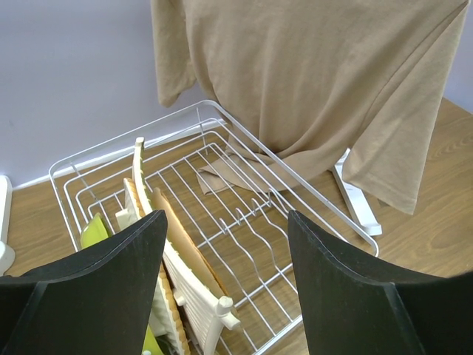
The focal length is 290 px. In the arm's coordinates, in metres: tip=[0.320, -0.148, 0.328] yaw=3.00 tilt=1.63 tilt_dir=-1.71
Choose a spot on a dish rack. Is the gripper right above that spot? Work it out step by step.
Dish rack: pixel (235, 225)
Going straight down, the gripper lands: below the image
Offset right in the image ~ -0.009 m
Offset up in the image ~ 0.201 m
Image right, in the arm's axes = (cos(yaw), sin(yaw)) = (cos(3.00), sin(3.00)) = (-0.990, 0.141)
Image up, in the arm's axes = (-sin(yaw), cos(yaw)) = (-0.141, -0.990)
Move = offset right * image right + offset up * image up = -0.009 * (-0.990, 0.141) + 0.201 * (-0.141, -0.990) = (-0.019, -0.200) m
New position = tip + move = (0.320, -0.148) + (-0.019, -0.200) = (0.301, -0.348) m
Length of the move = sqrt((-0.019)**2 + (-0.200)**2) = 0.201 m
Lined up (within 0.02 m)? 0.201 >= 0.02, so no
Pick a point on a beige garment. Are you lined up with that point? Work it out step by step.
Beige garment: pixel (322, 78)
Going straight down, the gripper lands: below the image
Offset right in the image ~ 0.106 m
Offset up in the image ~ 0.237 m
Image right, in the arm's axes = (cos(yaw), sin(yaw)) = (cos(3.00), sin(3.00)) = (-0.990, 0.141)
Image up, in the arm's axes = (-sin(yaw), cos(yaw)) = (-0.141, -0.990)
Move = offset right * image right + offset up * image up = 0.106 * (-0.990, 0.141) + 0.237 * (-0.141, -0.990) = (-0.138, -0.220) m
New position = tip + move = (0.320, -0.148) + (-0.138, -0.220) = (0.182, -0.368) m
Length of the move = sqrt((-0.138)**2 + (-0.220)**2) = 0.260 m
Lined up (within 0.02 m)? 0.260 >= 0.02, so no
